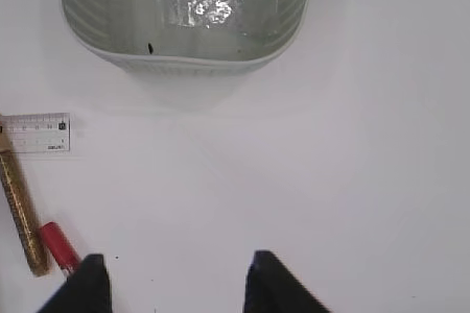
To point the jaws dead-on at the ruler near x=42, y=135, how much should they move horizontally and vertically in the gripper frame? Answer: Left: 9.8 cm; down: 7.4 cm.
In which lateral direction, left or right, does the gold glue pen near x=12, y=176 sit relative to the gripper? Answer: Left.
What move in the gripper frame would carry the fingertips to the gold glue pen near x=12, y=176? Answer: Left: 11.8 cm; down: 9.8 cm; forward: 24.9 cm.
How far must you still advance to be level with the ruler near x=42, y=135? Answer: 27.5 cm.
